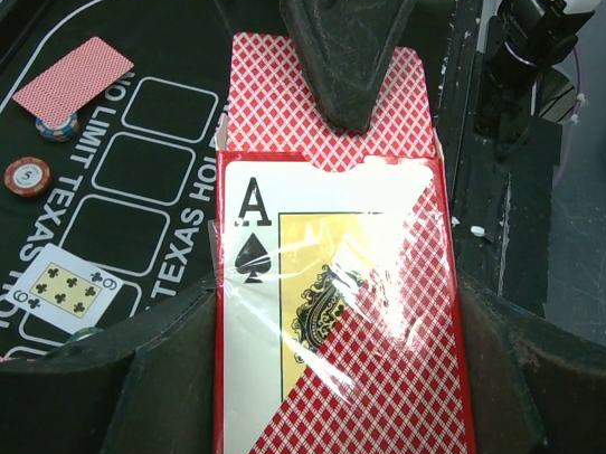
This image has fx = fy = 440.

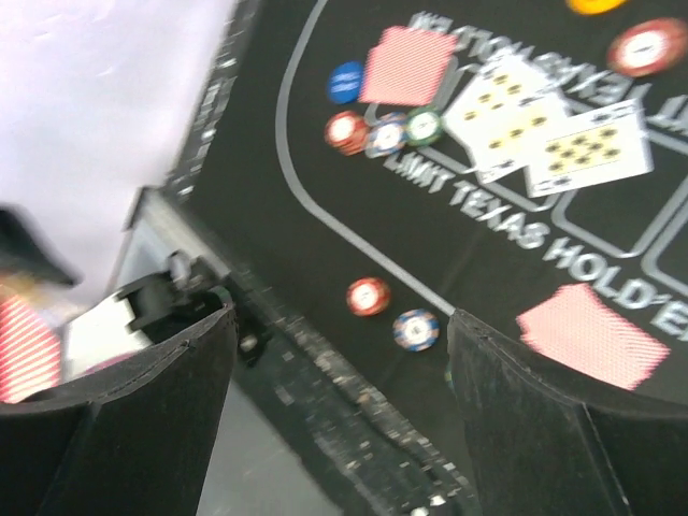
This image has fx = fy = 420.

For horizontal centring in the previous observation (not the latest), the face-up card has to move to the right.
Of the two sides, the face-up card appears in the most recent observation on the right.
